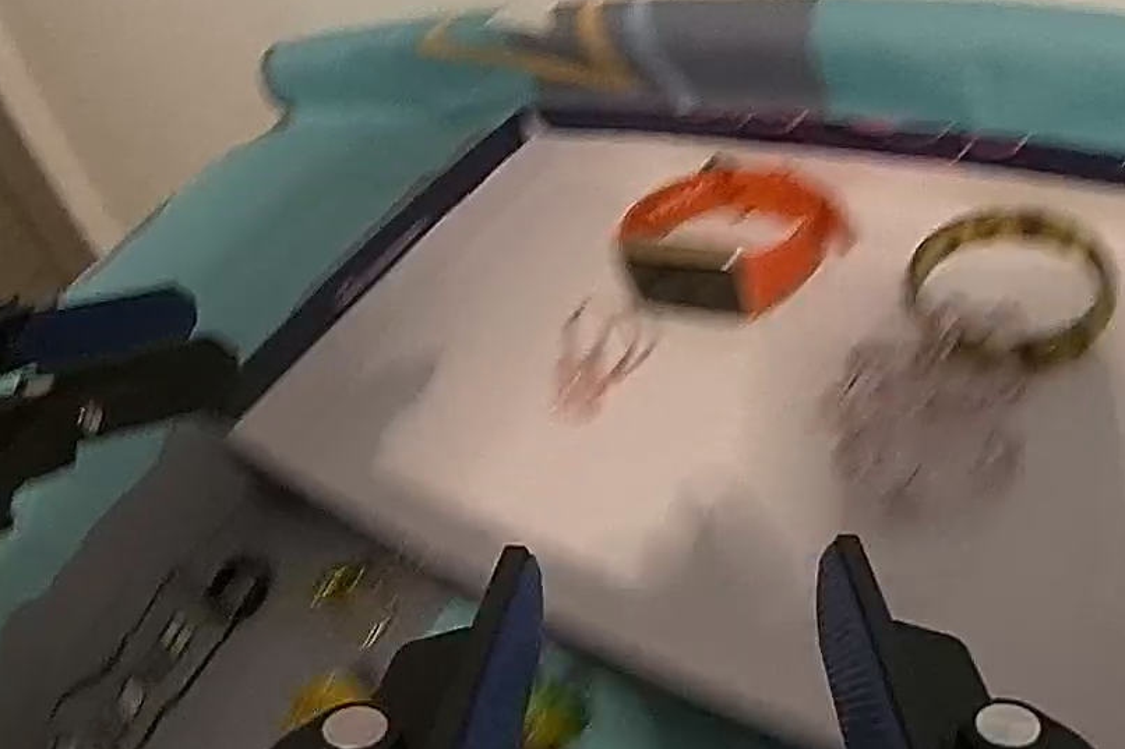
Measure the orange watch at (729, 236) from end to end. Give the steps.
True size ≈ 7.1 cm
Edge pixels: (620, 224), (831, 249)
Size in the image = √((831 − 620)² + (249 − 224)²) = 212 px
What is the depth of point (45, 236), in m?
1.15
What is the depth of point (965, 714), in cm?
8.1
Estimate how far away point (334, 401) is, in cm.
27.8
